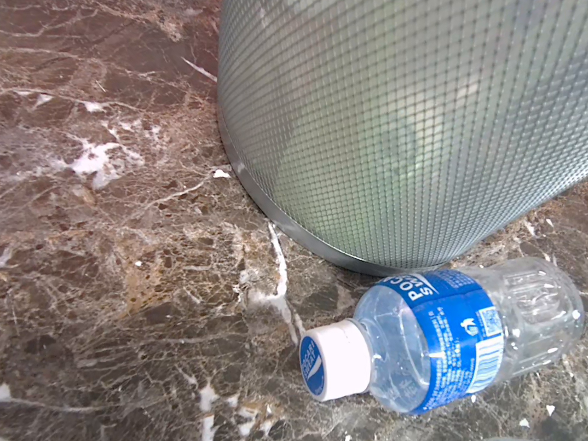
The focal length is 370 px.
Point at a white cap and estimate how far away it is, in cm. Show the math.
Location: (334, 348)
Endpoints: (302, 369), (370, 352)
Size in pixels = sqrt((370 - 302)**2 + (369 - 352)**2) = 70 px
Physical size ~ 3.2 cm
Distance from the camera = focal length * physical size / size in pixels = 370 * 3.2 / 70 = 16.9 cm
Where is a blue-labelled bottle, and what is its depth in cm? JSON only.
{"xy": [443, 332], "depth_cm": 16.1}
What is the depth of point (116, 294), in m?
0.176
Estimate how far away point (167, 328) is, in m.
0.179
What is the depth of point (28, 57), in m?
0.205
